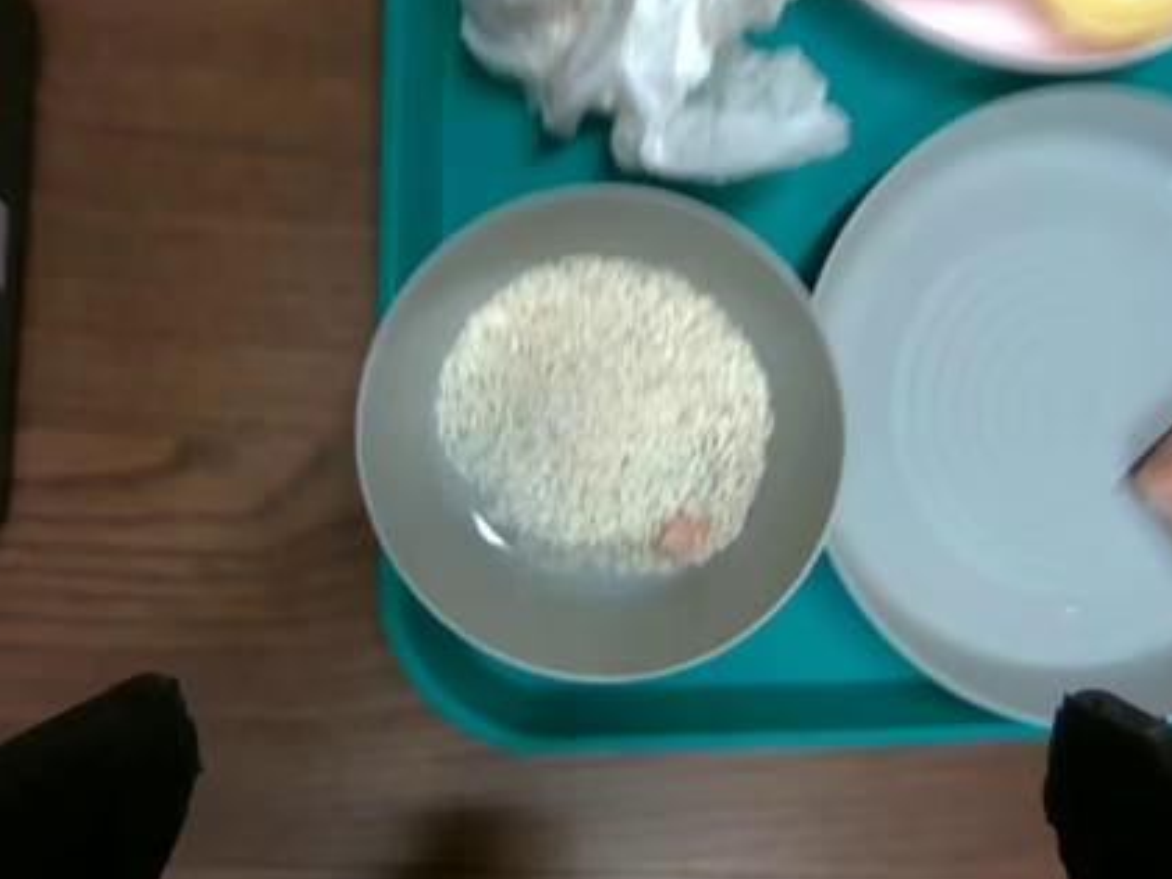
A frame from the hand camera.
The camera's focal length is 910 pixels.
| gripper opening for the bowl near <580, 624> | 11.8 cm |
